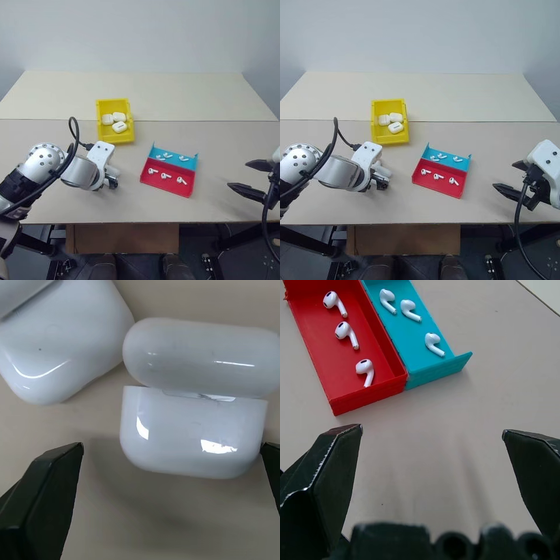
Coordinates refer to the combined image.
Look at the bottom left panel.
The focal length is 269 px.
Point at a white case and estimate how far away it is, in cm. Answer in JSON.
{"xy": [194, 399], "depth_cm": 8.4}
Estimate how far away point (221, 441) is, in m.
0.09
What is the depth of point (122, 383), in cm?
10.1
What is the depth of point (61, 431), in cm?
10.5
